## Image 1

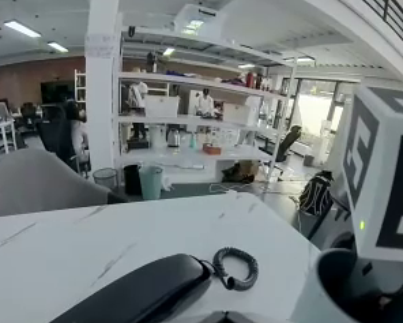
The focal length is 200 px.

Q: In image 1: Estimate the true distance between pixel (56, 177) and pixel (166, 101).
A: Approx. 1.51 metres.
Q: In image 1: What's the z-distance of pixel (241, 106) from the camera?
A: Approx. 2.30 metres.
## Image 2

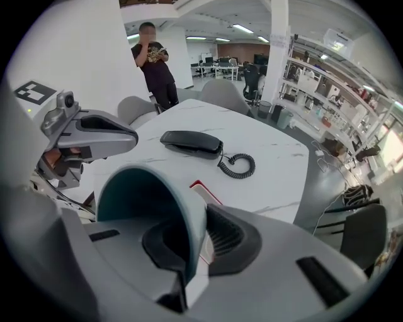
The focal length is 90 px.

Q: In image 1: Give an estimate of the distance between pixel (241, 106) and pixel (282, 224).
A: Approx. 2.04 metres.
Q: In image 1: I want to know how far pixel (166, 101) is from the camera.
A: Approx. 2.05 metres.
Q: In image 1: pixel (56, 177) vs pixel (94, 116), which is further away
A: Pixel (94, 116).
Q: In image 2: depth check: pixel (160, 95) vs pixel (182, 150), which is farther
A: Pixel (160, 95).
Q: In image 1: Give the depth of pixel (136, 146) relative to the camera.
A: Approx. 2.50 metres.
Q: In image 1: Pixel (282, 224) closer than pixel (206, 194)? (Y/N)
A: Y.
